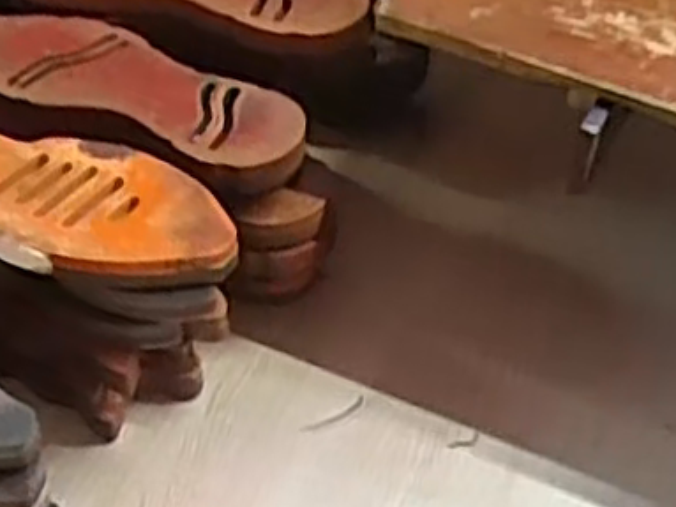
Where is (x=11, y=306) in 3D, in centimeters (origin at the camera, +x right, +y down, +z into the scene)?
(-19.9, 3.2, 69.8)

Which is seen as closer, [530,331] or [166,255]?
[166,255]

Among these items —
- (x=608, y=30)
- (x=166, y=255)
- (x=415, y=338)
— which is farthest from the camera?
(x=415, y=338)

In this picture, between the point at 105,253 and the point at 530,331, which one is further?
the point at 530,331

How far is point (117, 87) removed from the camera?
777 millimetres

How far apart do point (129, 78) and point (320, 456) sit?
0.283 metres

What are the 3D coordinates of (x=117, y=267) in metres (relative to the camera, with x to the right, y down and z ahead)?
(-0.124, 0.008, 0.651)

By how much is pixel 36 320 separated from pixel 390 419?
0.762 feet

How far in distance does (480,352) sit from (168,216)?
0.811ft

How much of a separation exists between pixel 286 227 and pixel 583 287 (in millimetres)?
230

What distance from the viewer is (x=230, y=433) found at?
0.739 metres

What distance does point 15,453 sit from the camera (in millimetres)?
616

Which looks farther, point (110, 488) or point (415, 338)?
point (415, 338)

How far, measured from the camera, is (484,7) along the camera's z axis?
727mm

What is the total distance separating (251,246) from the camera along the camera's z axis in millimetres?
762

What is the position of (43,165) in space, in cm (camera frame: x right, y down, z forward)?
(-18.2, -5.5, 71.4)

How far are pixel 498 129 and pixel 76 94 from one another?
0.355 m

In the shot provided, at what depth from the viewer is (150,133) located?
74.6 cm

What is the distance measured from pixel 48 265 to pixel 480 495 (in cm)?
29.2

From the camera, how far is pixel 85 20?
81.9 centimetres

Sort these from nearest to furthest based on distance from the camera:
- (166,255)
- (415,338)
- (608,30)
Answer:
(166,255), (608,30), (415,338)

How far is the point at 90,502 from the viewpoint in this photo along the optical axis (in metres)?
0.697

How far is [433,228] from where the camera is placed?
86.1 centimetres
